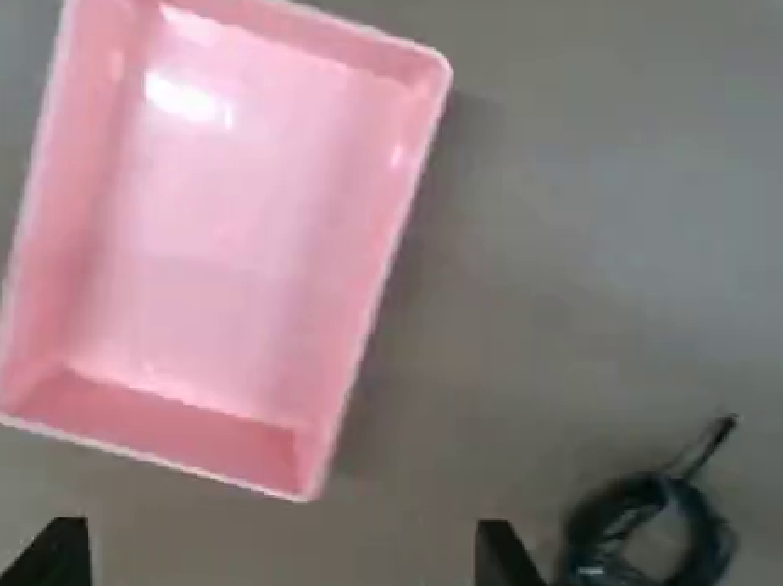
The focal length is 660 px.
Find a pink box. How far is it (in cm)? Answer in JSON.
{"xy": [166, 436], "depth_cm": 49.3}
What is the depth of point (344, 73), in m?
0.501
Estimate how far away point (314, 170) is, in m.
0.515
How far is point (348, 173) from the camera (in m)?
0.516
